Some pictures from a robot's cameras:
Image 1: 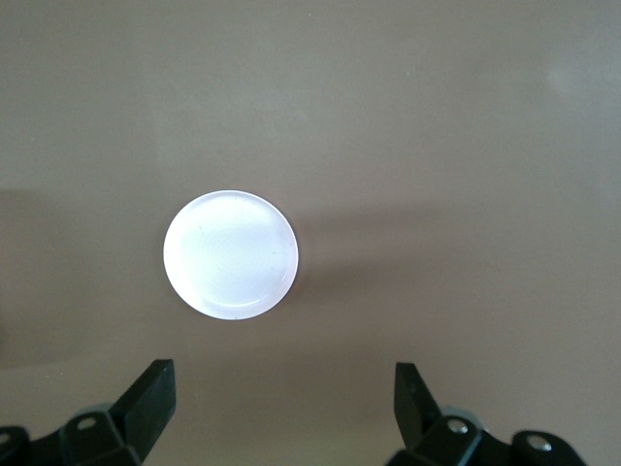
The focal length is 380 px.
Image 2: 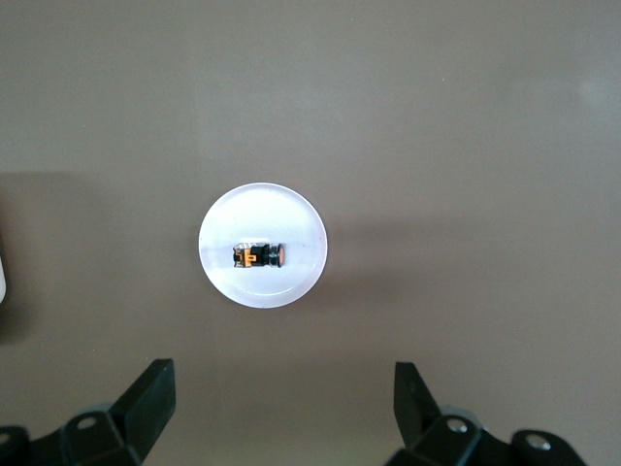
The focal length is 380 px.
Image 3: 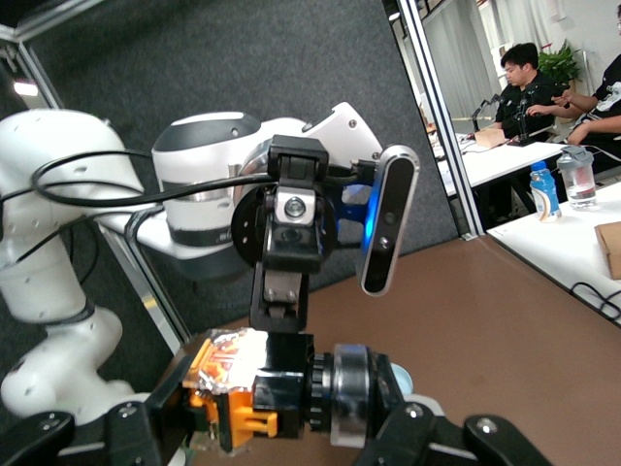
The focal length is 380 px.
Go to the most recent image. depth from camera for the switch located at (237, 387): about 12.2 cm
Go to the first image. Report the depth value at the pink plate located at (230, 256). about 53.6 cm
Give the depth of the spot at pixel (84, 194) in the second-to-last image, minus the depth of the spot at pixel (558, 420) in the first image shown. -8.3 cm
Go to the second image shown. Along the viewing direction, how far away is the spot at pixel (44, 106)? about 51.5 cm
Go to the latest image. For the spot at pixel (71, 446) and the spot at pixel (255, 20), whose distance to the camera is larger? the spot at pixel (255, 20)
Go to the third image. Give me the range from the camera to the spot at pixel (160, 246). about 34.1 cm
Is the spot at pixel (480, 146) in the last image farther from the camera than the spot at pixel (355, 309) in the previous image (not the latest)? yes
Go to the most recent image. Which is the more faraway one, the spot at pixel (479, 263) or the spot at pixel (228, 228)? the spot at pixel (479, 263)
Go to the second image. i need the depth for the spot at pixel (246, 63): about 51.1 cm
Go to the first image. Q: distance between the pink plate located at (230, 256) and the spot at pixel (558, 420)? about 60.4 cm
